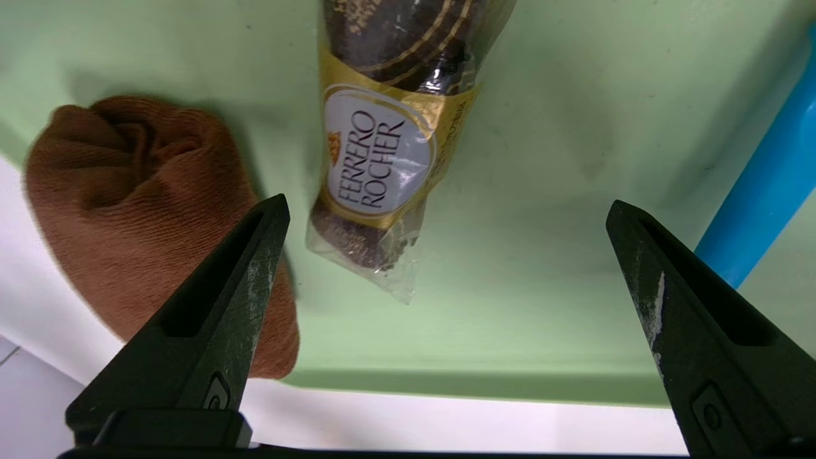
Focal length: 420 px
Determine the physical width of the pale oval label located at [380, 139].
Answer: 0.026m
Estimate how far the blue handle located at [774, 183] lies from the pale oval label located at [380, 139] in the physical scene.
Answer: 0.092m
What is the depth value of the blue handle located at [774, 183]?
Answer: 0.095m
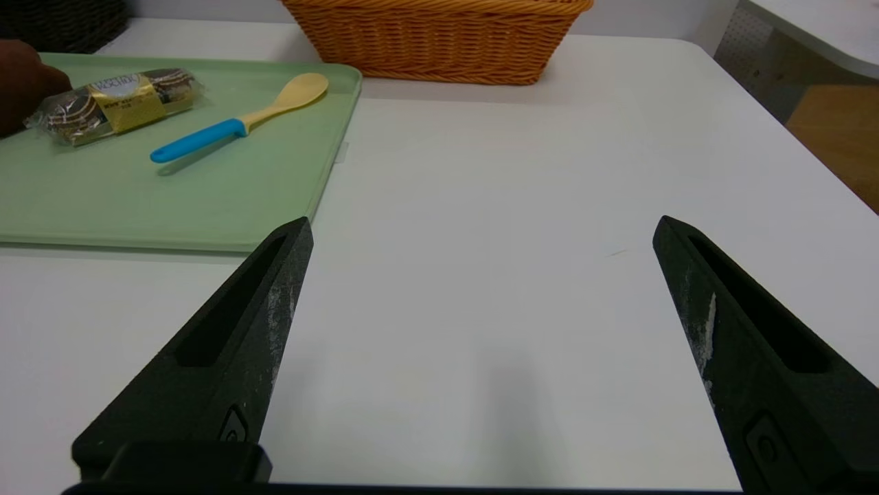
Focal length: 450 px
Determine the physical width of the food packet located at [129, 100].
Answer: 0.042m
Estimate how far the spoon located at [303, 90] lies from the orange basket located at [483, 42] in the physical scene.
Answer: 0.174m
What is the depth value of the orange basket located at [483, 42]?
Answer: 0.415m
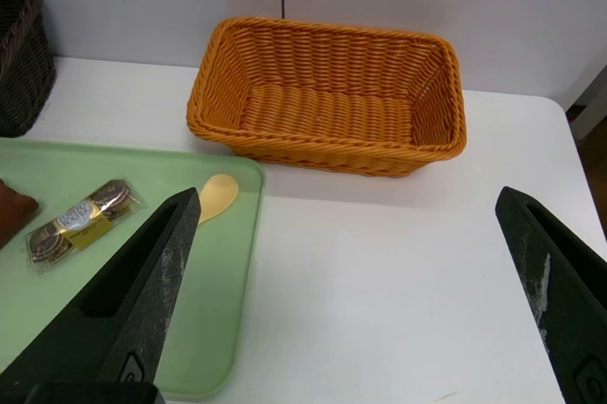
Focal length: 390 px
Determine the physical width of the orange basket located at [327, 97].
Answer: 0.181m
Estimate how far the food packet located at [73, 231] lies from the orange basket located at [327, 97] in the physical scene.
Answer: 0.346m
What is the depth value of the food packet located at [73, 231]?
Answer: 0.393m
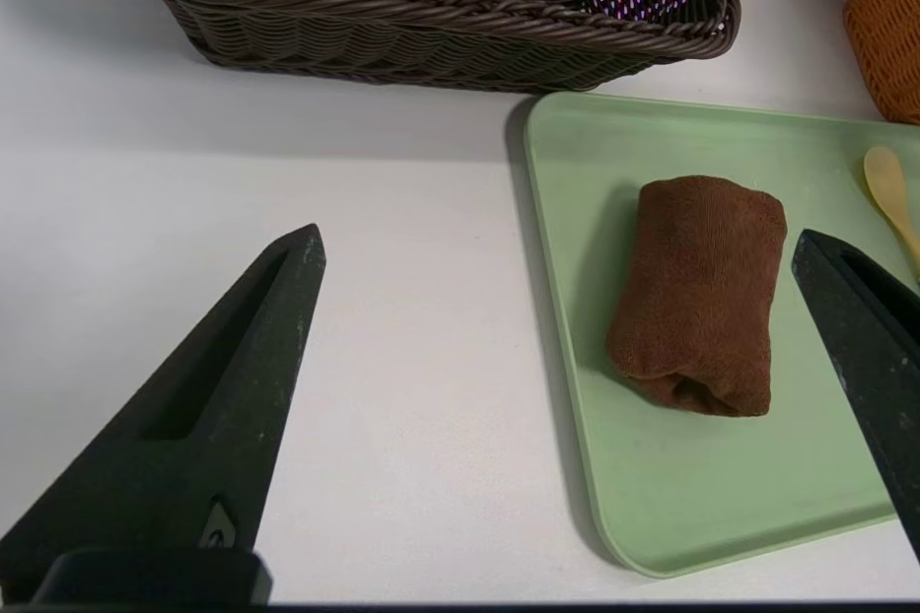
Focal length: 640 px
Determine the physical width of the dark brown terry towel located at [689, 333].
Answer: 0.074m
Estimate how far the spoon located at [883, 169] lies from the dark brown terry towel located at [689, 333] in the physical scene.
Answer: 0.281m
What is the depth value of the dark brown terry towel located at [689, 333]?
Answer: 0.295m
